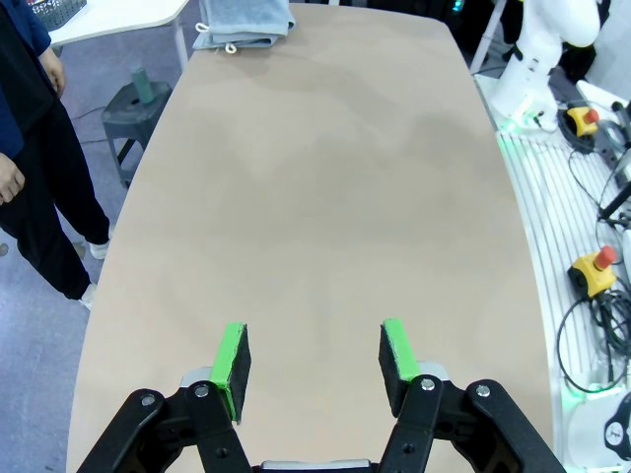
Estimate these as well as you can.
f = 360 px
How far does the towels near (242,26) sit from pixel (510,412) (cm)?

I get 77.1 centimeters.

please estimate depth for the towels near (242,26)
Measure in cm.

63.6 centimeters or so.

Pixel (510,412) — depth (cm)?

It's about 8.3 centimeters away.

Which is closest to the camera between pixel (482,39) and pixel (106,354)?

That would be pixel (106,354).

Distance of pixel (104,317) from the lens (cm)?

It's 39.0 centimeters away.

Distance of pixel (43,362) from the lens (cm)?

The depth is 113.3 centimeters.

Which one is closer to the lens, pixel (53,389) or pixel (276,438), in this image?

pixel (276,438)

